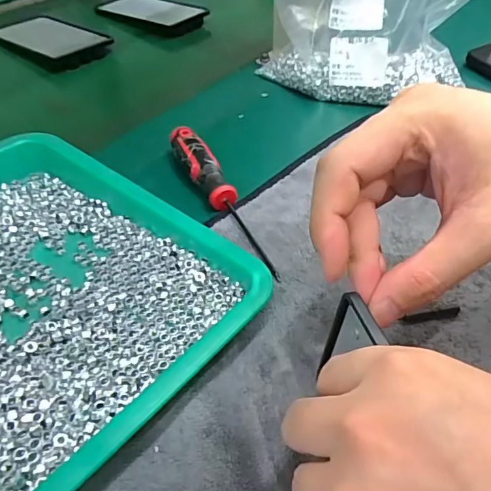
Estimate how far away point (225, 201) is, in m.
0.30
